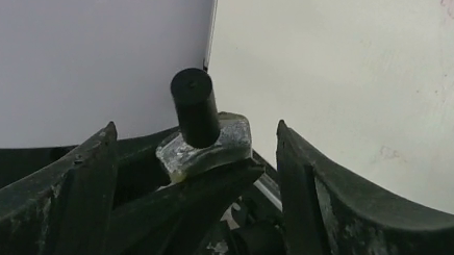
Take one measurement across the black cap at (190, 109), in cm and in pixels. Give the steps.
Physical size: about 1.3 cm
Opposite edges: (176, 112), (214, 105)
Size in pixels = sqrt((214 - 176)^2 + (112 - 105)^2) = 39 px
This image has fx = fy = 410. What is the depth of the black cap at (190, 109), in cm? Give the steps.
Distance = focal length * physical size / size in pixels = 410 * 1.3 / 39 = 13.7 cm
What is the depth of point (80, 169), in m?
0.108
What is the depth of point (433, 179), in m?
0.327
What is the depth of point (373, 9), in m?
0.363
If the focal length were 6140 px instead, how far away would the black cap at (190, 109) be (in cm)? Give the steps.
Distance = focal length * physical size / size in pixels = 6140 * 1.3 / 39 = 204.7 cm
